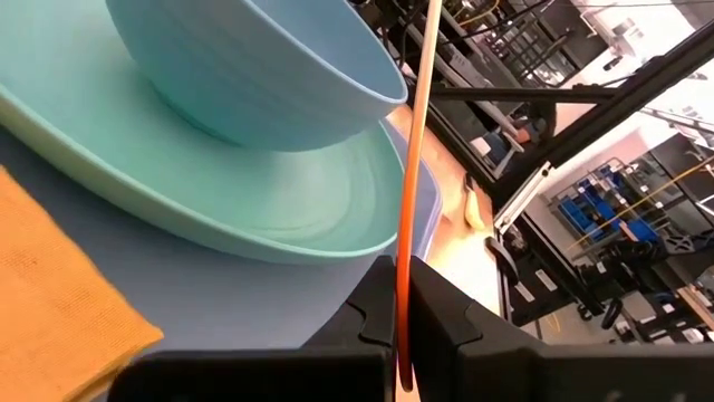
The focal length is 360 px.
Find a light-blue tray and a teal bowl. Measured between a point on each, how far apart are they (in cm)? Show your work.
Light-blue tray: at (224, 295), depth ≈ 13.9 cm
Teal bowl: at (258, 72), depth ≈ 12.0 cm
Difference in the image plane ≈ 8.1 cm
Depth difference = 13.9 − 12.0 = 1.9 cm
Distance = √(difference in the image plane² + depth difference²) = √(8.1² + 1.9²) = 8.3 cm
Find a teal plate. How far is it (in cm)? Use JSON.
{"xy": [213, 184], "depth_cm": 16.3}
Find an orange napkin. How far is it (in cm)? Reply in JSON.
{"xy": [56, 280], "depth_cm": 8.9}
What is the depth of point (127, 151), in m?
0.142
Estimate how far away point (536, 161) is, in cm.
58.0
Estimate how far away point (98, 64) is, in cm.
15.7
